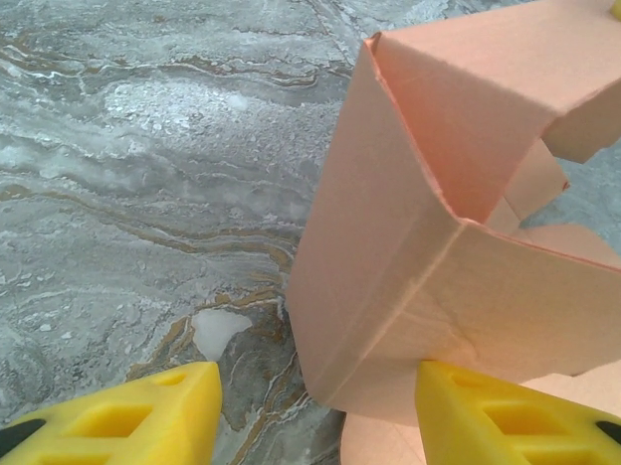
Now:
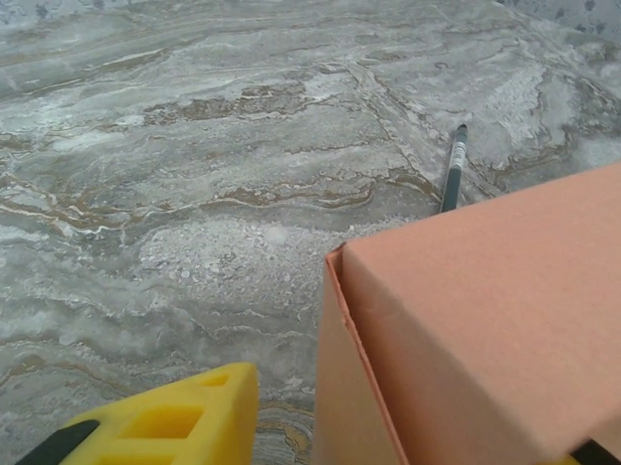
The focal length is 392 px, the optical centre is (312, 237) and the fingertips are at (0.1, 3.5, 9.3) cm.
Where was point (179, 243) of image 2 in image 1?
[145, 99]
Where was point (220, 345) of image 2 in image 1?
[202, 187]
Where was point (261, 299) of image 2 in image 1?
[233, 154]
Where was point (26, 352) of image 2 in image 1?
[5, 181]
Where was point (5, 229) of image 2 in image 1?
out of view
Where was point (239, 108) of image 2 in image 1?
out of view
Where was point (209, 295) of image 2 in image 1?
[184, 146]
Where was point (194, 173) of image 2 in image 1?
[145, 34]
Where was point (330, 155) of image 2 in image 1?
[277, 39]
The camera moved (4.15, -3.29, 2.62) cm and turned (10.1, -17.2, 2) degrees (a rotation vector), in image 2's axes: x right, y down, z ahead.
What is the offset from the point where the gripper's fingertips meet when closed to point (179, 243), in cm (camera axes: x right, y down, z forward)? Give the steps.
In image 1: (145, 99)
Lens distortion: small
With the camera's turn undone = (145, 99) rotated by (-10.1, 17.2, -2) degrees = (273, 184)
Shift in x = 273 - 179 = 94 px
Pixels from centre = 273 - 312 = -39 px
Depth = (focal length * move right - pixels from centre * move ahead) / shift = (392 * 4.15 - (-39) * 2.62) / 94 = (1626.8 - (-102.18)) / 94 = 1728.98 / 94 = 18.4 cm
Right of the camera = (x - centre x) * depth / focal length = (179 - 312) * 18.4 / 392 = -6.2 cm
Down from the camera = (y - centre y) * depth / focal length = (243 - 237) * 18.4 / 392 = 0.3 cm
From the fingertips = (right, down, depth) - fingertips = (-6.2, 0.3, 18.4) - (0.1, 3.5, 9.3) = (-6.3, -3.2, 9.1) cm
Between the fingers? no
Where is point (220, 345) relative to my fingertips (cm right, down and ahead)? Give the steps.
In image 1: (202, 187)
Lens distortion: small
With the camera's turn undone = (202, 187) rotated by (-10.1, 17.2, -2) degrees = (323, 259)
Shift in x = 323 - 220 = 103 px
Pixels from centre = 323 - 312 = 11 px
Depth = (focal length * move right - pixels from centre * move ahead) / shift = (392 * 4.15 - 11 * 2.62) / 103 = (1626.8 - 28.82) / 103 = 1597.98 / 103 = 15.5 cm
Right of the camera = (x - centre x) * depth / focal length = (220 - 312) * 15.5 / 392 = -3.6 cm
Down from the camera = (y - centre y) * depth / focal length = (345 - 237) * 15.5 / 392 = 4.3 cm
From the fingertips = (right, down, depth) - fingertips = (-3.6, 4.3, 15.5) - (0.1, 3.5, 9.3) = (-3.7, 0.8, 6.2) cm
Between the fingers? no
